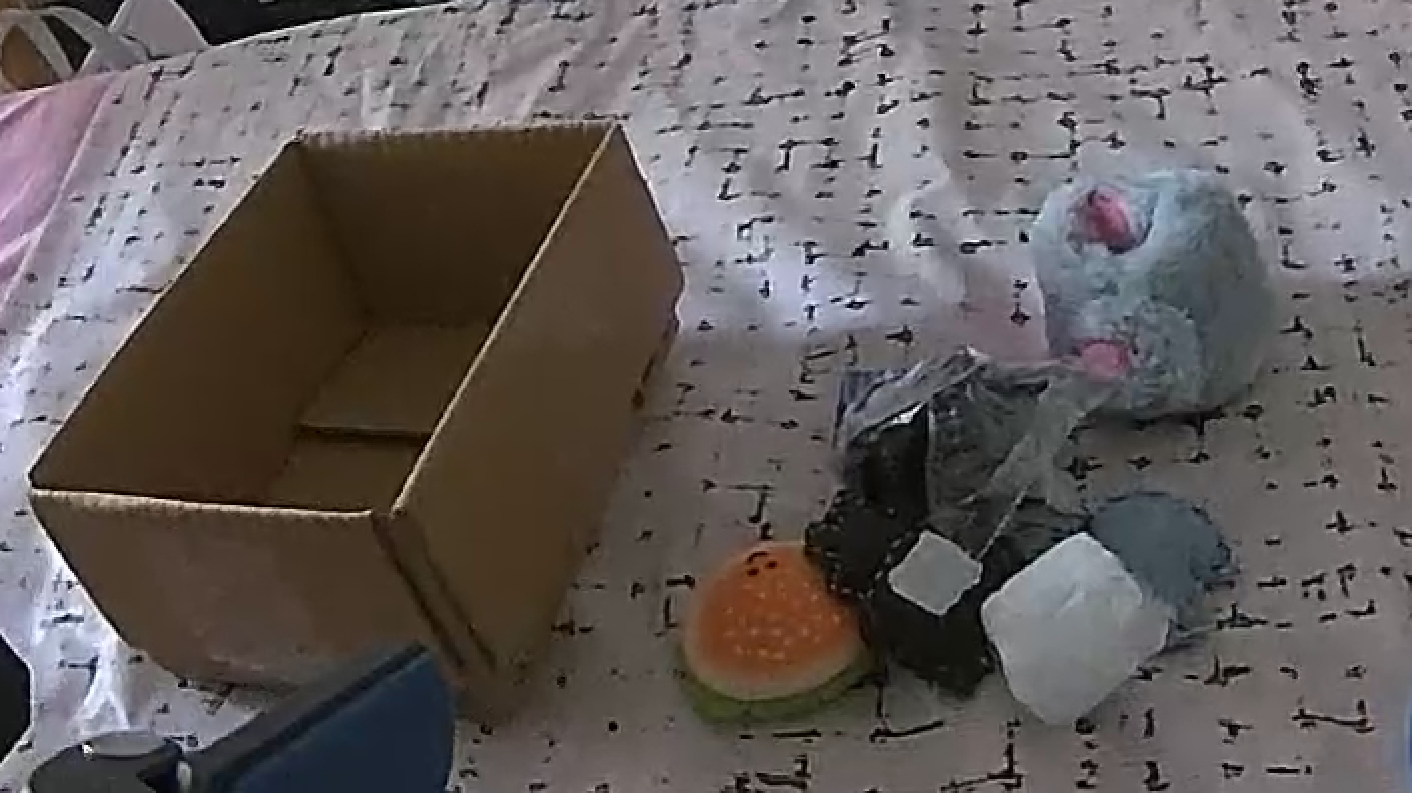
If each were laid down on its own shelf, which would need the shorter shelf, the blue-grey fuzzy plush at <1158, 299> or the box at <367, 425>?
the blue-grey fuzzy plush
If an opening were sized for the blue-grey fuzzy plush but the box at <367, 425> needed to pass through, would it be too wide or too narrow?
too narrow
